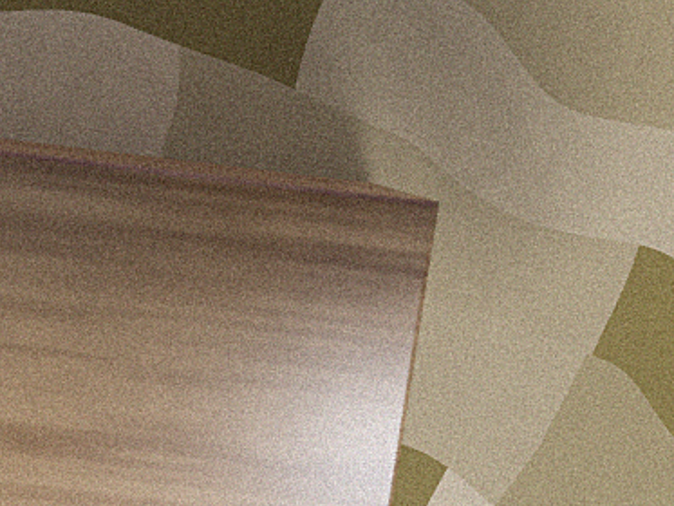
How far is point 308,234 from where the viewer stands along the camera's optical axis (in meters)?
0.140

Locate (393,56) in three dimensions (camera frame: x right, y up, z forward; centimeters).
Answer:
(1.2, 4.4, 21.4)

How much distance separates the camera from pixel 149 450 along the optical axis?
141 millimetres

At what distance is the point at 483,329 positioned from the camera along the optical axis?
223 mm

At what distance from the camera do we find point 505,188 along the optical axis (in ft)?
0.722

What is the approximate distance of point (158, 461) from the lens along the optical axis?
0.464 feet

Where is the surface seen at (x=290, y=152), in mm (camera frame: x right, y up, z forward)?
(-11, 23, 215)

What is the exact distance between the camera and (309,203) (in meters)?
0.139

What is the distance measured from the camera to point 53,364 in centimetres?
13.8

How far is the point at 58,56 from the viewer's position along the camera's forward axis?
20.8cm
